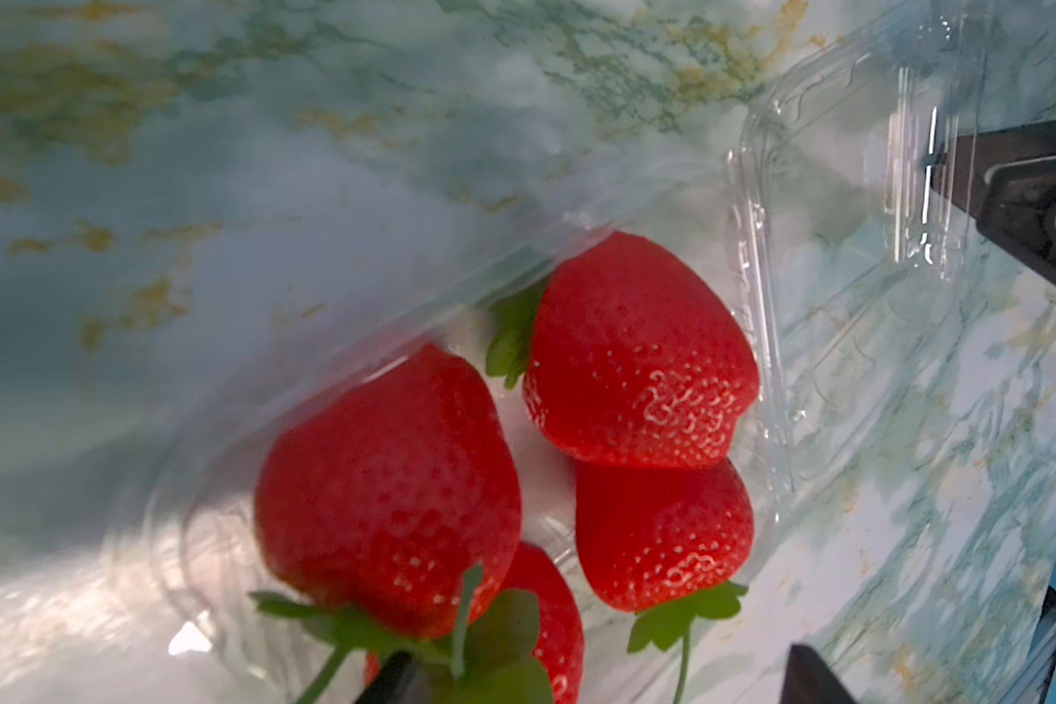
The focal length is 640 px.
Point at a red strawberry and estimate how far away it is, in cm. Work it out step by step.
Pixel: (385, 489)
Edges: (334, 402), (455, 607)
Apparent size = sqrt((455 - 334)^2 + (607 - 402)^2) = 238 px
Real size: about 3.5 cm
Depth = focal length * real size / apparent size = 640 * 3.5 / 238 = 9.4 cm
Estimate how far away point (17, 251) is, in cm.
8.1
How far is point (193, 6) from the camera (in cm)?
8.5
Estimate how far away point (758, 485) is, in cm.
20.4
